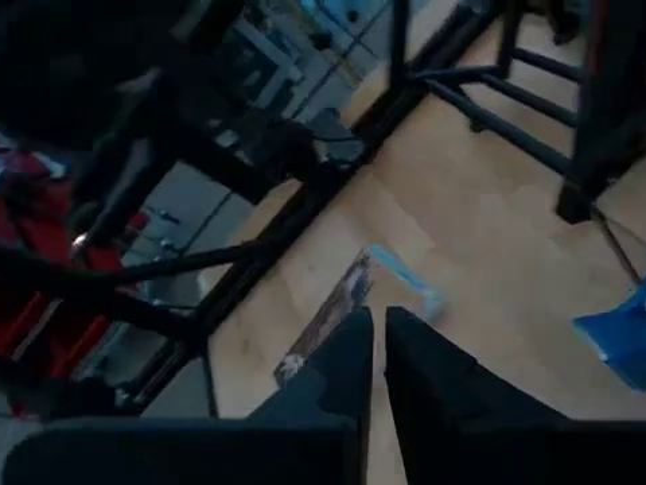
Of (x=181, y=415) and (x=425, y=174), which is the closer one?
(x=425, y=174)

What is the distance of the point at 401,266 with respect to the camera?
0.541 m

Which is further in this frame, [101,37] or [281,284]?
[281,284]

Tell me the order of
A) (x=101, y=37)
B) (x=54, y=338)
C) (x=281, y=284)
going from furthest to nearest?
(x=54, y=338), (x=281, y=284), (x=101, y=37)

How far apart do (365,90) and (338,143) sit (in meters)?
0.154

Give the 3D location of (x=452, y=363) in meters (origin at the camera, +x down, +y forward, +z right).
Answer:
(0.020, 0.071, 0.021)

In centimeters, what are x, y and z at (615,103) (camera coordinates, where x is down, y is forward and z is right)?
(-7.6, 23.2, 15.9)

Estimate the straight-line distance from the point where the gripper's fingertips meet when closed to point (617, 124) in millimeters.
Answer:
217

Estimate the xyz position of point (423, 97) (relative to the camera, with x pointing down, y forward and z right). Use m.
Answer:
(-0.223, 0.669, 0.155)

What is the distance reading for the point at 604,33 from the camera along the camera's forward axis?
0.736 feet

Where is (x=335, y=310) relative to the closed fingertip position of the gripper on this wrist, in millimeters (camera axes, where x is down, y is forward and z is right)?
(73, 482, 5)

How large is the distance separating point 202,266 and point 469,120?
462mm

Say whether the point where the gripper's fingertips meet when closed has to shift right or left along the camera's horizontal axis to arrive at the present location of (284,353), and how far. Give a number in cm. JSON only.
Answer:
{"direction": "left", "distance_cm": 6.8}

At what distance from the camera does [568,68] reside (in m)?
0.431

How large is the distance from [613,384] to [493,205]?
0.721ft

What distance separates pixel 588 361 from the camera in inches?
13.71

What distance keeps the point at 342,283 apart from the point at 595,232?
0.315 m

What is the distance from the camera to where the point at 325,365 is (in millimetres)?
71

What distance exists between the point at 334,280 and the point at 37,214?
238.9 cm

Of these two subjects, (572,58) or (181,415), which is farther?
(181,415)

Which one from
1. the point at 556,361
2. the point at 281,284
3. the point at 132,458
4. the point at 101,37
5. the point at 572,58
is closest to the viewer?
the point at 132,458

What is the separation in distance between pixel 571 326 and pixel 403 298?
18.8 cm

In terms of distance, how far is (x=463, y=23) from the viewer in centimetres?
66.6

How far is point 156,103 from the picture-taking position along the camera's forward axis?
909mm

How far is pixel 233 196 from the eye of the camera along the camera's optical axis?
2.868 metres

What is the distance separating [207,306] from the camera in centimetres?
80.6

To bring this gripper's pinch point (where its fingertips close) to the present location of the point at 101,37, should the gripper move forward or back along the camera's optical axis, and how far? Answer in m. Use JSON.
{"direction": "forward", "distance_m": 0.119}
